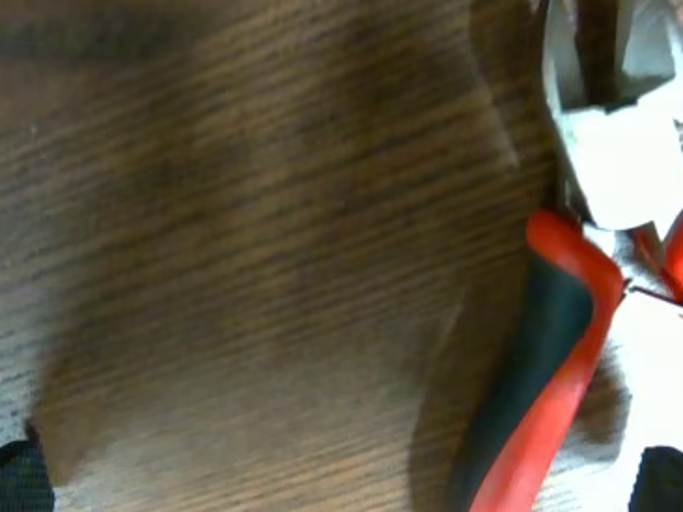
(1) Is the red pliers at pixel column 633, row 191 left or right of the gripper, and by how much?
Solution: right 4cm
